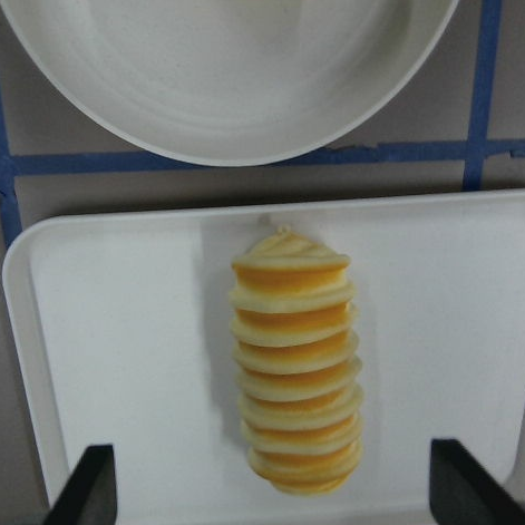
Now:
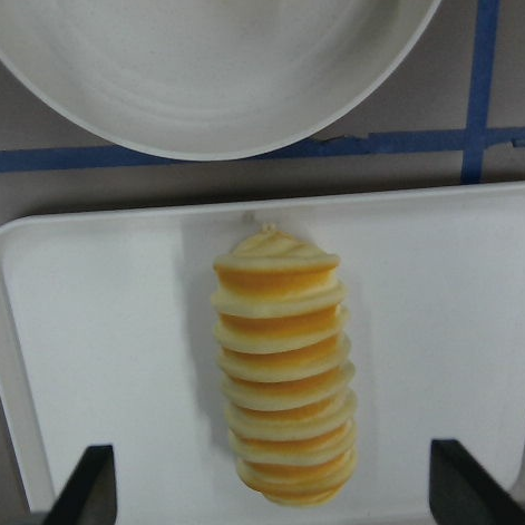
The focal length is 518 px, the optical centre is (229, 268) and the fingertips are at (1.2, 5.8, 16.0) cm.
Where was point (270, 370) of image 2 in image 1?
[283, 363]
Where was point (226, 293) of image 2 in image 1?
[244, 290]
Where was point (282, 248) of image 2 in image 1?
[297, 248]
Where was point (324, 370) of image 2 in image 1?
[334, 363]
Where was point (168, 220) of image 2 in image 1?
[189, 221]
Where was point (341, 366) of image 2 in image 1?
[350, 360]
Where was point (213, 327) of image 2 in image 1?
[230, 322]
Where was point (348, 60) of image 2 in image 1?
[361, 76]
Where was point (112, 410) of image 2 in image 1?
[129, 403]
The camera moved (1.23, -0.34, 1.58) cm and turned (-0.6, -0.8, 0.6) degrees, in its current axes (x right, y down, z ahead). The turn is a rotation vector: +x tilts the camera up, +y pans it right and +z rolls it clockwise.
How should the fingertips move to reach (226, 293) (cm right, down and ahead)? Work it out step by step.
Match in image 1: (244, 290)
Lens distortion: small
With the camera's turn undone = (244, 290) rotated by (0.6, 0.8, -0.6) degrees = (251, 284)
Shift in x = 251 - 226 = 25 px
Pixels from centre = 251 - 229 = 22 px
Depth = (focal length · move right - pixels from centre · move ahead) / shift = (518 · 1.23 - 22 · 1.58) / 25 = (637.14 - 34.76) / 25 = 602.38 / 25 = 24.1 cm
Right of the camera = (x - centre x) · depth / focal length = (226 - 229) · 24.1 / 518 = -0.1 cm
Down from the camera = (y - centre y) · depth / focal length = (293 - 268) · 24.1 / 518 = 1.2 cm
Offset = (right, down, depth) - fingertips = (-0.1, 1.2, 24.1) - (1.2, 5.8, 16.0) = (-1.3, -4.6, 8.1) cm
Between the fingers? no
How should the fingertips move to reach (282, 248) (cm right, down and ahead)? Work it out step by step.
Match in image 1: (297, 248)
Lens distortion: small
With the camera's turn undone = (297, 248) rotated by (0.6, 0.8, -0.6) degrees = (304, 242)
Shift in x = 304 - 282 = 22 px
Pixels from centre = 304 - 229 = 75 px
Depth = (focal length · move right - pixels from centre · move ahead) / shift = (518 · 1.23 - 75 · 1.58) / 22 = (637.14 - 118.5) / 22 = 518.64 / 22 = 23.6 cm
Right of the camera = (x - centre x) · depth / focal length = (282 - 229) · 23.6 / 518 = 2.4 cm
Down from the camera = (y - centre y) · depth / focal length = (248 - 268) · 23.6 / 518 = -0.9 cm
Offset = (right, down, depth) - fingertips = (2.4, -0.9, 23.6) - (1.2, 5.8, 16.0) = (1.2, -6.7, 7.6) cm
Between the fingers? no
